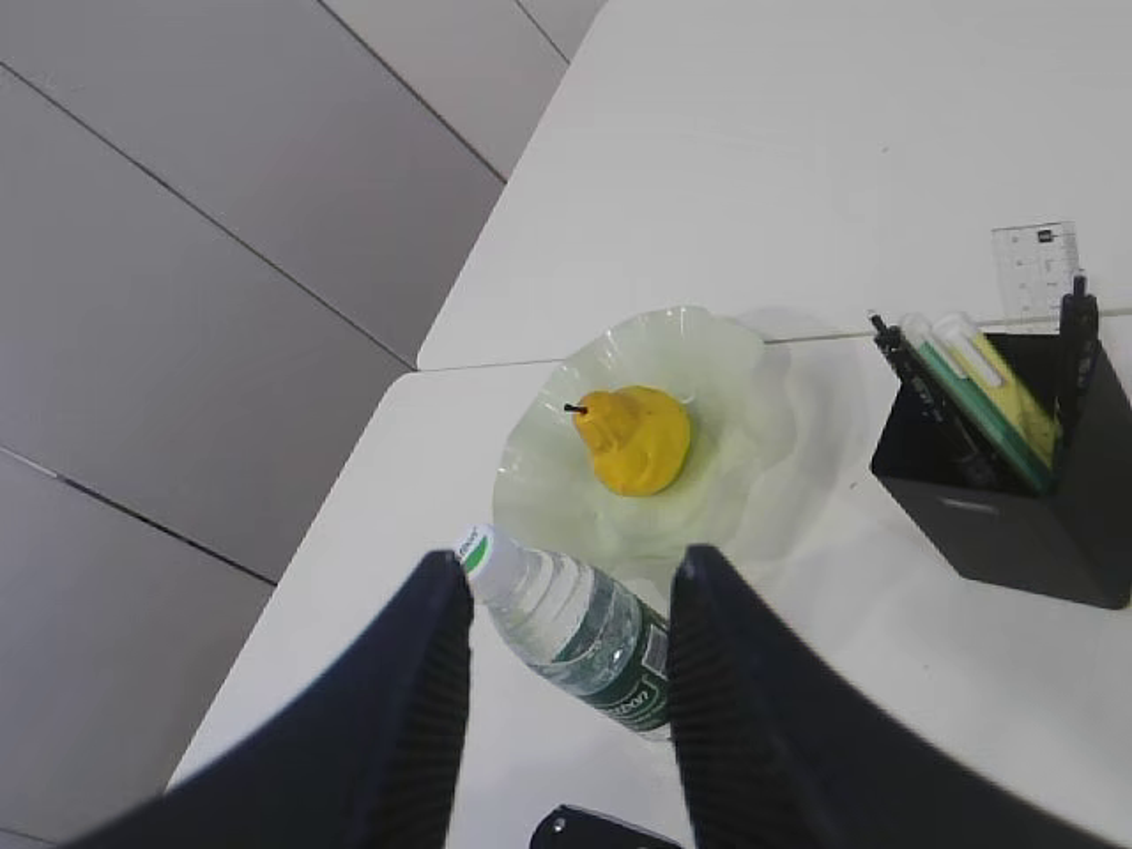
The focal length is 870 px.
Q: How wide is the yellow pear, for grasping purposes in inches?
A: about 3 in
